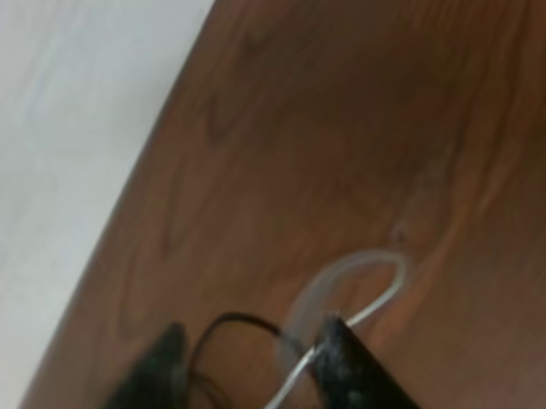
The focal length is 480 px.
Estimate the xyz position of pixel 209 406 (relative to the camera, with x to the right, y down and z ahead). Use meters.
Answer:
(-0.060, 0.189, 0.445)

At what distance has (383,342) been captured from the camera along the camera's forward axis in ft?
1.206

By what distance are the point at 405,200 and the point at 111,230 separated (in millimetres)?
350

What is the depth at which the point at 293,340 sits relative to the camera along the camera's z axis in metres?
0.408

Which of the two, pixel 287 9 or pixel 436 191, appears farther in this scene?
pixel 287 9

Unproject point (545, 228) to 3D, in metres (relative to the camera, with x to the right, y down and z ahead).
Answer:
(0.176, 0.016, 0.321)

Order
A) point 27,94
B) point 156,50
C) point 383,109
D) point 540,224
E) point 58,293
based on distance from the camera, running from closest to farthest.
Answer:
1. point 540,224
2. point 383,109
3. point 27,94
4. point 156,50
5. point 58,293

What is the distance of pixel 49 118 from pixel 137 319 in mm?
230

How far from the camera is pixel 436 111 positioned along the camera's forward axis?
1.217 ft

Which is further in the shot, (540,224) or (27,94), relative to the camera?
(27,94)

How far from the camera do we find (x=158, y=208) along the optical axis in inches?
20.49

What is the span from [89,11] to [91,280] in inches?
12.12

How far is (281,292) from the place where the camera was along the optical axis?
0.421 metres

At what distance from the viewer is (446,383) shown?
13.40 inches

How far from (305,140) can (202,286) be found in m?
0.174

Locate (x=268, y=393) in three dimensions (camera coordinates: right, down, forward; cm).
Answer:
(-0.4, 16.3, 41.4)

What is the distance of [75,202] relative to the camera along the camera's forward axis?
0.524m

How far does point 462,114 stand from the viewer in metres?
0.360

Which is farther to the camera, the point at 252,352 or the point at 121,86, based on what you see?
the point at 121,86

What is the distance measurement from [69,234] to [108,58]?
210mm

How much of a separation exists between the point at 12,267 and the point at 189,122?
0.252 m

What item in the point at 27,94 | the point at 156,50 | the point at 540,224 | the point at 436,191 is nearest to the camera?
the point at 540,224

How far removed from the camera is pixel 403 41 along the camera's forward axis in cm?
39.3
